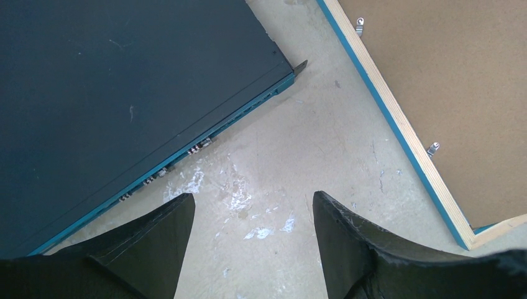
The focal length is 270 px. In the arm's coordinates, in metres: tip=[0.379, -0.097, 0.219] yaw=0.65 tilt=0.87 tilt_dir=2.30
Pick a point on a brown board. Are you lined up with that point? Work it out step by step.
Brown board: at (445, 45)
Spot straight below the gripper: (273, 176)
Offset right in the image ≈ 0.215 m
Offset up in the image ≈ 0.168 m
Image right, in the arm's axes = (cos(yaw), sin(yaw)) = (cos(0.65), sin(0.65)) = (0.796, 0.605)
Image up, in the arm's axes = (-sin(yaw), cos(yaw)) = (-0.605, 0.796)
Move = offset right × image right + offset up × image up = 0.215 × (0.796, 0.605) + 0.168 × (-0.605, 0.796) = (0.070, 0.264) m
Target = tip + move = (0.379, -0.097) + (0.070, 0.264) = (0.449, 0.167) m
Distance to move = √(0.070² + 0.264²) = 0.273 m
Lined up (within 0.02 m)? 0.273 ≥ 0.02, so no
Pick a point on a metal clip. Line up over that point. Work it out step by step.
Metal clip: at (361, 18)
Spot straight below the gripper: (273, 176)
Offset right in the image ≈ 0.111 m
Offset up in the image ≈ 0.200 m
Image right, in the arm's axes = (cos(yaw), sin(yaw)) = (cos(0.65), sin(0.65)) = (0.796, 0.605)
Image up, in the arm's axes = (-sin(yaw), cos(yaw)) = (-0.605, 0.796)
Move = offset right × image right + offset up × image up = 0.111 × (0.796, 0.605) + 0.200 × (-0.605, 0.796) = (-0.033, 0.226) m
Target = tip + move = (0.379, -0.097) + (-0.033, 0.226) = (0.346, 0.129) m
Distance to move = √((-0.033)² + 0.226²) = 0.228 m
Already lined up (within 0.02 m)? 0.228 ≥ 0.02, so no
